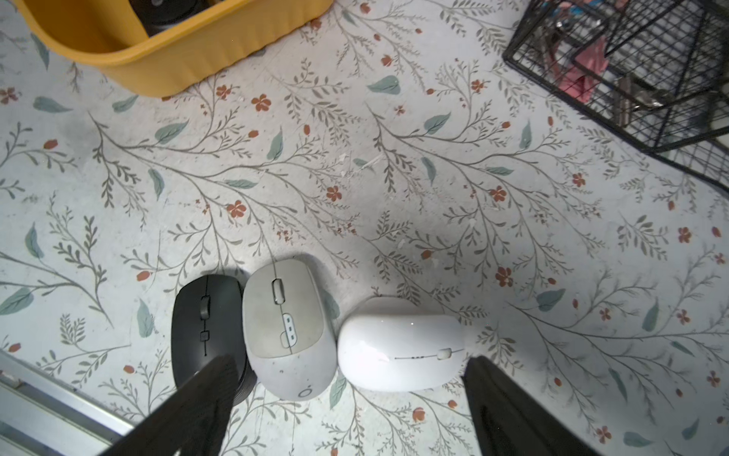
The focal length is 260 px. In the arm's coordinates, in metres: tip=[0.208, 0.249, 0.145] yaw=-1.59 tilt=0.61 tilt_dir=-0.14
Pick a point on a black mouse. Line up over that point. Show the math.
Black mouse: at (209, 301)
Spot straight below the gripper: (342, 306)
Offset right in the picture ≈ -0.107 m
Offset up in the picture ≈ 0.006 m
Picture right, in the arm's axes = (cos(yaw), sin(yaw)) = (cos(-1.59), sin(-1.59)) = (-0.019, -1.000)
Picture up, in the arm's axes = (-sin(yaw), cos(yaw)) = (1.000, -0.019)
Move = offset right × picture right + offset up × picture up = -0.107 × (-0.019, -1.000) + 0.006 × (1.000, -0.019) = (0.008, 0.107) m
Target = tip + move = (0.208, 0.249) + (0.008, 0.107) = (0.216, 0.356) m
Distance to move = √(0.008² + 0.107²) = 0.107 m
Lined up before the move (within 0.02 m)? 0.107 ≥ 0.02, so no
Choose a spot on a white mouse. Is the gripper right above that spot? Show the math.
White mouse: at (287, 330)
Spot straight below the gripper: (342, 306)
Offset right in the picture ≈ -0.043 m
Offset up in the picture ≈ -0.011 m
Picture right, in the arm's axes = (cos(yaw), sin(yaw)) = (cos(-1.59), sin(-1.59)) = (-0.019, -1.000)
Picture up, in the arm's axes = (-sin(yaw), cos(yaw)) = (1.000, -0.019)
Move = offset right × picture right + offset up × picture up = -0.043 × (-0.019, -1.000) + (-0.011) × (1.000, -0.019) = (-0.010, 0.043) m
Target = tip + move = (0.208, 0.249) + (-0.010, 0.043) = (0.198, 0.292) m
Distance to move = √((-0.010)² + 0.043²) = 0.044 m
Lined up (within 0.02 m)? 0.044 ≥ 0.02, so no
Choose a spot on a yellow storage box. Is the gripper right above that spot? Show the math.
Yellow storage box: at (95, 32)
Spot straight below the gripper: (342, 306)
Offset right in the picture ≈ -0.224 m
Offset up in the picture ≈ 0.223 m
Picture right, in the arm's axes = (cos(yaw), sin(yaw)) = (cos(-1.59), sin(-1.59)) = (-0.019, -1.000)
Picture up, in the arm's axes = (-sin(yaw), cos(yaw)) = (1.000, -0.019)
Move = offset right × picture right + offset up × picture up = -0.224 × (-0.019, -1.000) + 0.223 × (1.000, -0.019) = (0.227, 0.220) m
Target = tip + move = (0.208, 0.249) + (0.227, 0.220) = (0.435, 0.469) m
Distance to move = √(0.227² + 0.220²) = 0.316 m
Lined up (within 0.02 m)? 0.316 ≥ 0.02, so no
